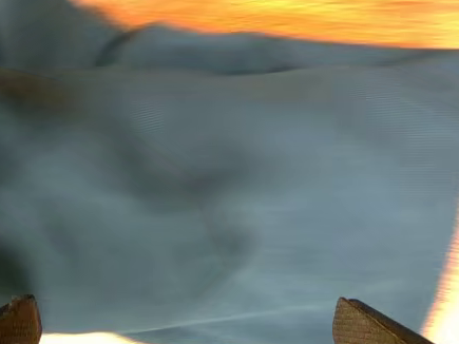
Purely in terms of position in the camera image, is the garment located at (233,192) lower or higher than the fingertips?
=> higher
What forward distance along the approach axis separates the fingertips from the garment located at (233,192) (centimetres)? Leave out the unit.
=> 10.0
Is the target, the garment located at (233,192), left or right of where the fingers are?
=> right
